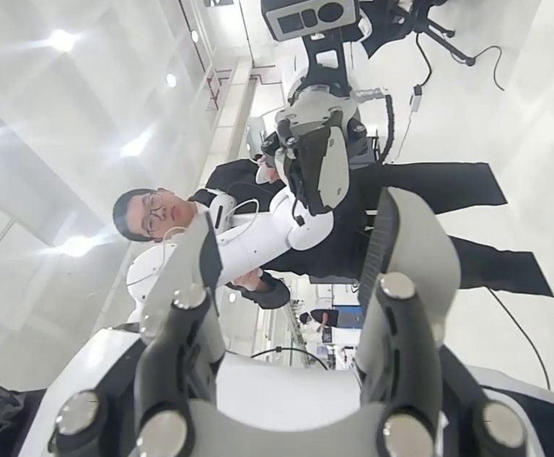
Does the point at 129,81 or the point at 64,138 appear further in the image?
the point at 129,81

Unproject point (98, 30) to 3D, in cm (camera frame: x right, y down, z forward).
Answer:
(-235.3, -263.1, 420.2)

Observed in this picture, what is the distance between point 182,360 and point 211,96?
6.676 m

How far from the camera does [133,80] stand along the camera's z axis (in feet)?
15.202

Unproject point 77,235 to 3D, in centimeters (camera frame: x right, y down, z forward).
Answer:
(-249.4, 7.4, 413.6)

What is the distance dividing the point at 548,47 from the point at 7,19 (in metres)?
4.771

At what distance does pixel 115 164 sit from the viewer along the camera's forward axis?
14.609ft

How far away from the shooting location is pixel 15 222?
3.602 meters

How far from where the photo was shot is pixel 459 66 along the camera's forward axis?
2.204 m

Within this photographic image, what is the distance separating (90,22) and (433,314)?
5346 millimetres

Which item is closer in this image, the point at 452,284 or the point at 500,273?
the point at 452,284

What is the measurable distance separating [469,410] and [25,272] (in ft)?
15.081

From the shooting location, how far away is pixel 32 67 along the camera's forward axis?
3558 mm

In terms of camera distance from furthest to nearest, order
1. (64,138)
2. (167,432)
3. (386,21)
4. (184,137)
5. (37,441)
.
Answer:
(184,137)
(64,138)
(386,21)
(37,441)
(167,432)

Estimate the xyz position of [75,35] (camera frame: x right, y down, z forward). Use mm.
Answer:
(-2464, -2378, 3913)

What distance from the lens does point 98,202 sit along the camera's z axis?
427.3 centimetres

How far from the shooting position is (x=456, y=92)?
2.278m

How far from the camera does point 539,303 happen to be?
58.75 inches

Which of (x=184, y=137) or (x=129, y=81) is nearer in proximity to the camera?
(x=129, y=81)

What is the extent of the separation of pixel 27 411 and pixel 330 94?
1.928 feet

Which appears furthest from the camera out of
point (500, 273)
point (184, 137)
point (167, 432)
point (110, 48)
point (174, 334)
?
point (184, 137)

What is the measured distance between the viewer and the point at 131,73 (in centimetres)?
461.1

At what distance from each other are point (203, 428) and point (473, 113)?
2.520 metres
